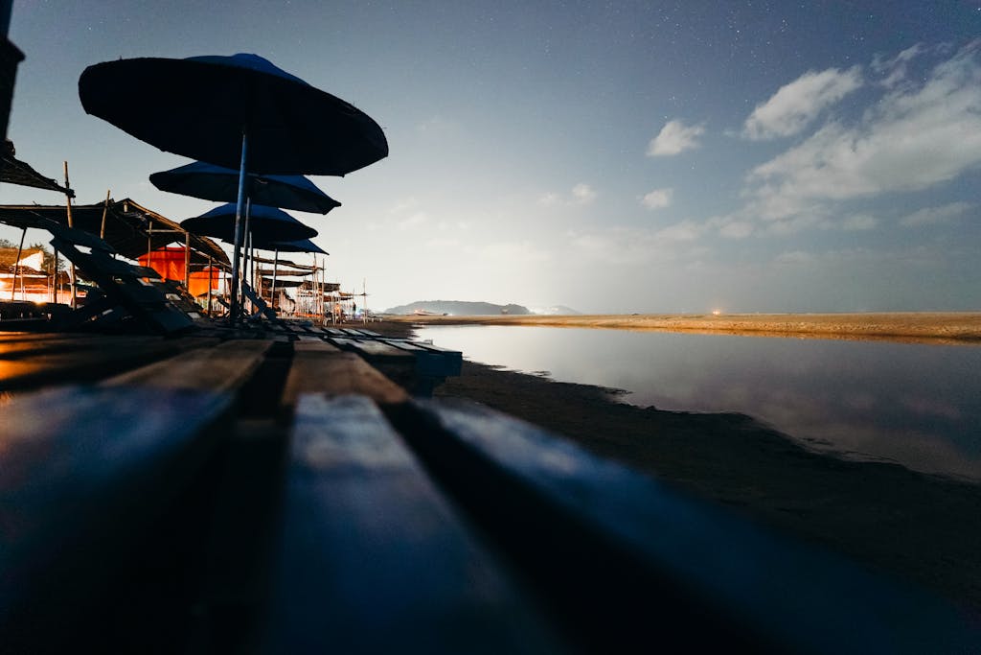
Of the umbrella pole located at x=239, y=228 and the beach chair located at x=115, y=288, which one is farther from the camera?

the umbrella pole

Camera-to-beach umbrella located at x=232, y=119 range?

3.82 m

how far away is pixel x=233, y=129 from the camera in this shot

3.92 m

